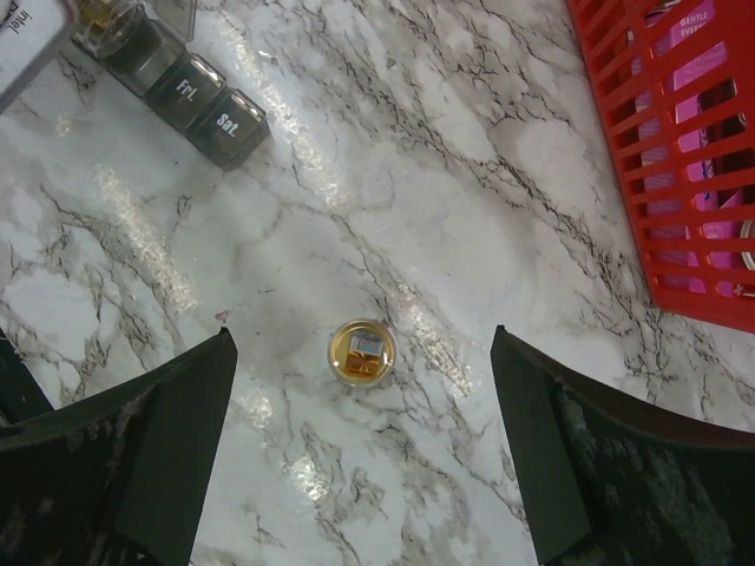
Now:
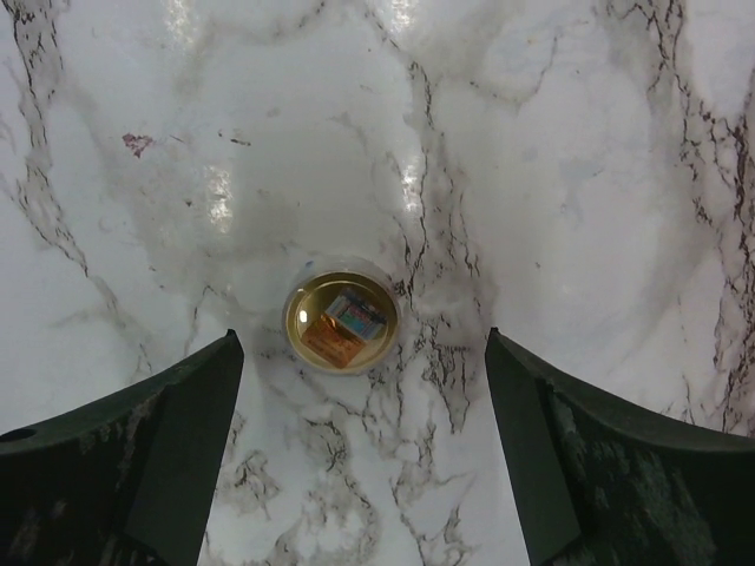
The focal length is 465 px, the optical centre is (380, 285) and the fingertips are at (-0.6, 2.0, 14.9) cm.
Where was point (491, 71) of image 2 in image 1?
[368, 199]
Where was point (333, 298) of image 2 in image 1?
[350, 340]
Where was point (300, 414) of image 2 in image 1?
[369, 428]
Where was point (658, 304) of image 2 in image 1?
[528, 260]
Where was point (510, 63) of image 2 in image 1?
[375, 191]
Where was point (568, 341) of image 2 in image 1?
[493, 305]
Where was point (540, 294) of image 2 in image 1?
[460, 287]
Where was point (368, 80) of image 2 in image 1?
[315, 232]
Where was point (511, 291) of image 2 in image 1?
[444, 294]
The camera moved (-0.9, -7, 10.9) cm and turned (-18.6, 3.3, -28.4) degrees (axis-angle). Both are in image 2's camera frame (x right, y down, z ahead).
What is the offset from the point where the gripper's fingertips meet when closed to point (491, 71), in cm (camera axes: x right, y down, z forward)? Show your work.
Match in image 1: (368, 199)
Lens distortion: small
Without the rotation = (368, 199) rotated by (18.6, -3.3, 28.4) degrees = (427, 32)
Disparity in x = 427 - 491 = -64 px
Pixels from centre = 427 - 380 = 47 px
Depth = (focal length * move right - pixels from centre * move ahead) / disparity = (465 * (-0.9) - 47 * 10.9) / (-64) = (-418.5 - 512.3) / (-64) = -930.8 / (-64) = 14.5 cm
Right of the camera = (x - centre x) * depth / focal length = (491 - 380) * 14.5 / 465 = 3.5 cm
Down from the camera = (y - centre y) * depth / focal length = (71 - 285) * 14.5 / 465 = -6.7 cm
From the fingertips = (right, down, depth) - fingertips = (3.5, -6.7, 14.5) - (-0.6, 2.0, 14.9) = (4.1, -8.7, -0.4) cm
Between the fingers? no
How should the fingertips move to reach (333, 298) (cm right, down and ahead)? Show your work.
Match in image 1: (350, 340)
Lens distortion: small
Without the rotation = (350, 340) rotated by (18.6, -3.3, 28.4) degrees = (337, 165)
Disparity in y = 165 - 298 = -133 px
Pixels from centre = 165 - 285 = -120 px
Depth = (focal length * move down - pixels from centre * move ahead) / disparity = (465 * (-7) - (-120) * 10.9) / (-133) = (-3255 - (-1308)) / (-133) = -1947 / (-133) = 14.6 cm
Right of the camera = (x - centre x) * depth / focal length = (333 - 380) * 14.6 / 465 = -1.5 cm
Down from the camera = (y - centre y) * depth / focal length = (298 - 285) * 14.6 / 465 = 0.4 cm
From the fingertips = (right, down, depth) - fingertips = (-1.5, 0.4, 14.6) - (-0.6, 2.0, 14.9) = (-0.9, -1.6, -0.3) cm
Between the fingers? maybe
